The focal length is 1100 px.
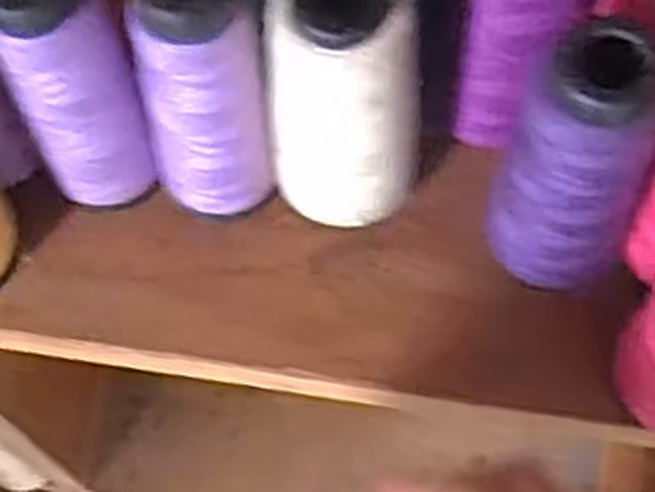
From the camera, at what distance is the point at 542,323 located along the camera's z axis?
0.39 m

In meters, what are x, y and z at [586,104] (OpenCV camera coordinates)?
(0.071, -0.039, 0.310)

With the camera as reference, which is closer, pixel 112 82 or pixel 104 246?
pixel 112 82

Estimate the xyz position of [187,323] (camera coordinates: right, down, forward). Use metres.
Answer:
(-0.051, 0.029, 0.403)

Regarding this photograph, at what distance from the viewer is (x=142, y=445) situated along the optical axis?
70.0 cm

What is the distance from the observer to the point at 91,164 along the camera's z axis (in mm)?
391

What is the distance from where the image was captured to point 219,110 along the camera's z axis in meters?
0.36

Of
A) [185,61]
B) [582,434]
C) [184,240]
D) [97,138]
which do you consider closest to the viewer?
[185,61]

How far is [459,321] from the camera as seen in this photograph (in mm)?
396

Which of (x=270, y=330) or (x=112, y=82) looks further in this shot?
(x=270, y=330)

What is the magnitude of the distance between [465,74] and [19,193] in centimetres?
17.3

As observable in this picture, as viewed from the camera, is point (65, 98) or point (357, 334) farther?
point (357, 334)

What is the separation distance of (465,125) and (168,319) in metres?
0.13

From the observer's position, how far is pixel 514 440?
67.1 cm

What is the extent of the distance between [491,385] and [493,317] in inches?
0.96

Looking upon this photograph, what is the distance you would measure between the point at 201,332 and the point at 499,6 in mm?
154

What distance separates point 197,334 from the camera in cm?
40.2

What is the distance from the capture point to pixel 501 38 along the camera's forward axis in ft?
1.20

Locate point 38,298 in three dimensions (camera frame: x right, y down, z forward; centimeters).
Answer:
(-10.6, 2.0, 40.4)

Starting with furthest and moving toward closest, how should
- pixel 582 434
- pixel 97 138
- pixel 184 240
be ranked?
pixel 582 434 → pixel 184 240 → pixel 97 138

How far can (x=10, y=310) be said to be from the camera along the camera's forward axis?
404mm

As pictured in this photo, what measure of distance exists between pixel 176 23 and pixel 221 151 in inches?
2.25

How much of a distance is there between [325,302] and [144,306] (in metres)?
0.07
